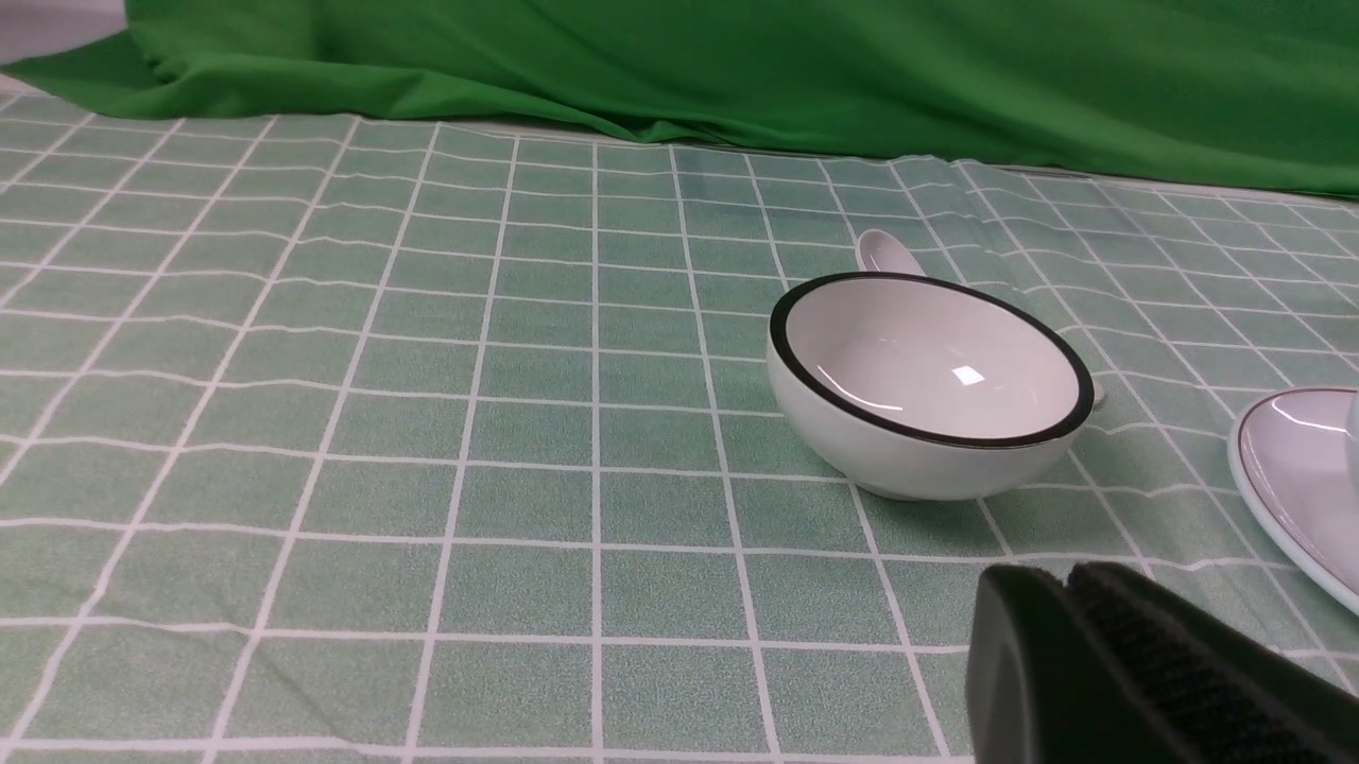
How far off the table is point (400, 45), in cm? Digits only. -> 4
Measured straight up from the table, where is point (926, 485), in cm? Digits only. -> 3
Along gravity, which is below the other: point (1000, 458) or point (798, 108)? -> point (798, 108)
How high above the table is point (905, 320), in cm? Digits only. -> 4
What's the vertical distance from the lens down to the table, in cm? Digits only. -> 22
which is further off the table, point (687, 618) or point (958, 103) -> point (958, 103)
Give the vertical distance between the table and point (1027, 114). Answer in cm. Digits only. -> 4
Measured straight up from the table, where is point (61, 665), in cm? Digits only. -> 0
